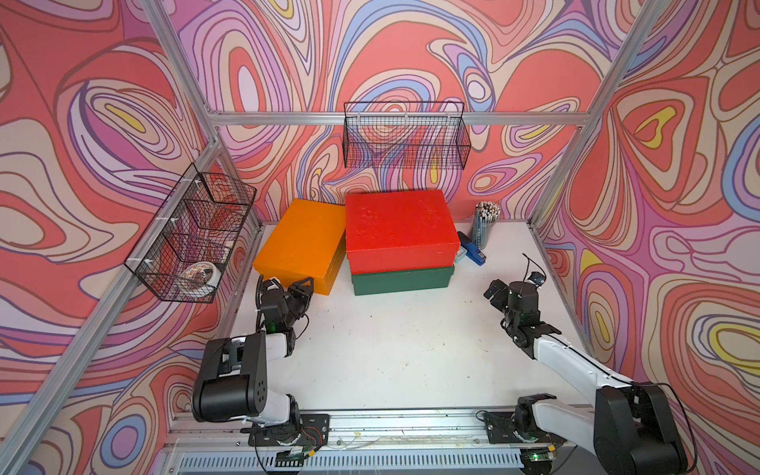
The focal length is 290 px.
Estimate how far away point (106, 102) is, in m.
0.589
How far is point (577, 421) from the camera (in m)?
0.522
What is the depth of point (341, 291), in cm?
101.1
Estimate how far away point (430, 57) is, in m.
0.810
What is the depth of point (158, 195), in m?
0.721
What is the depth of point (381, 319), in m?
0.958
